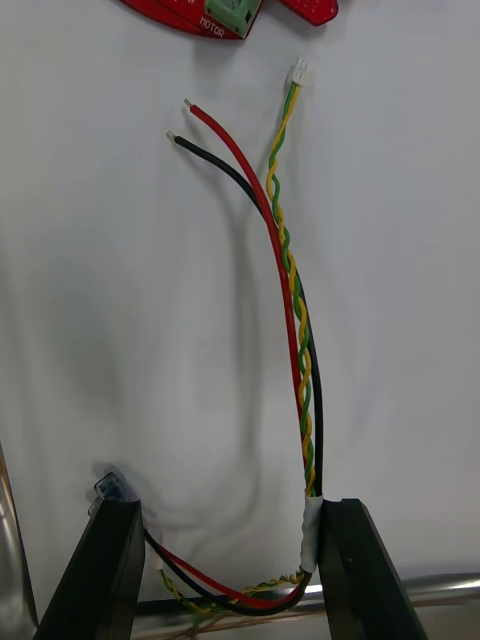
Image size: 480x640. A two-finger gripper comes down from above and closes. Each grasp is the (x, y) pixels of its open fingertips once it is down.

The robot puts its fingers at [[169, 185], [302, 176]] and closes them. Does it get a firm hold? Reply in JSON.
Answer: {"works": false, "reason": "slips"}

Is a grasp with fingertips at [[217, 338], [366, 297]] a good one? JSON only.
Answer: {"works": true}

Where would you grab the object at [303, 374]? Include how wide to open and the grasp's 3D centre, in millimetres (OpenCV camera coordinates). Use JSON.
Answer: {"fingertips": [[244, 333], [348, 315]], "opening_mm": 32, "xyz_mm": [19, 1, 117]}

